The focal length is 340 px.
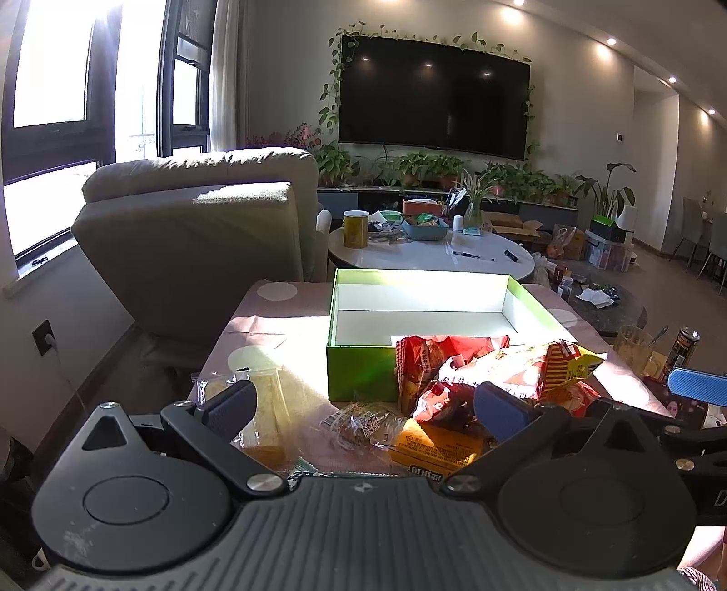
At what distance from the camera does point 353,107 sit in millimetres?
2257

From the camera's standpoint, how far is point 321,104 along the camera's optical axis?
2.241 meters

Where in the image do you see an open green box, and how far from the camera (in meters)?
(359, 368), 0.317 meters

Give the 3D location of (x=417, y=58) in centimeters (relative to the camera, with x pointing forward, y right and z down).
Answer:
(208.0, 41.0, -187.6)

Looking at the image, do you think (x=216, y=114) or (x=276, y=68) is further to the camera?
(x=276, y=68)

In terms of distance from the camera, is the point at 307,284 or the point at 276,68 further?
the point at 276,68

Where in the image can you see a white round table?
[431,258]

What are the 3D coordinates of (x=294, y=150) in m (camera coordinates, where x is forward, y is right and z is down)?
(0.672, -0.149, -0.331)

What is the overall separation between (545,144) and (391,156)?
1401 mm

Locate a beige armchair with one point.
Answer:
(195, 236)

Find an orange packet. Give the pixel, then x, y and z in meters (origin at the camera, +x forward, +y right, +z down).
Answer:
(431, 447), at (0.244, 0.053, 0.111)

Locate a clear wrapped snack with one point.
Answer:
(359, 420)

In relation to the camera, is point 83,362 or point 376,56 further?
point 376,56

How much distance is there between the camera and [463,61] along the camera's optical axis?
82.25 inches

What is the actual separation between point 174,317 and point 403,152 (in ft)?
7.256

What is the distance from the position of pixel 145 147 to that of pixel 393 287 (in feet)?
5.553

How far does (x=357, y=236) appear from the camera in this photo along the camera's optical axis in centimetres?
110.0

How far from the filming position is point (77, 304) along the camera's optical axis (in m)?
0.849

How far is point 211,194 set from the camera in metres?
0.569

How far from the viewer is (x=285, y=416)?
297 millimetres

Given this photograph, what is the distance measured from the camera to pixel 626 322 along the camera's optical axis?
86.9 centimetres

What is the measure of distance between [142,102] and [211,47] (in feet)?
2.993
